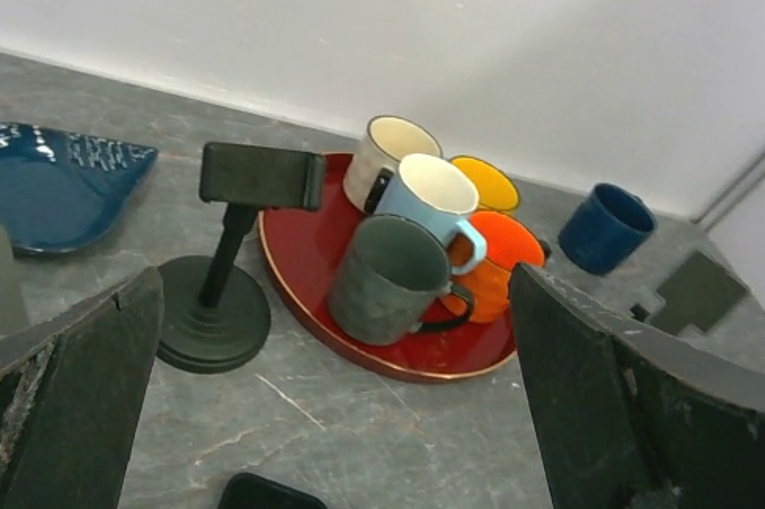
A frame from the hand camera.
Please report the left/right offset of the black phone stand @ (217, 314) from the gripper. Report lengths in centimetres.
10.1 centimetres to the left
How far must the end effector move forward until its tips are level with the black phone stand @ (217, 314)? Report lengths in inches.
6.7 inches
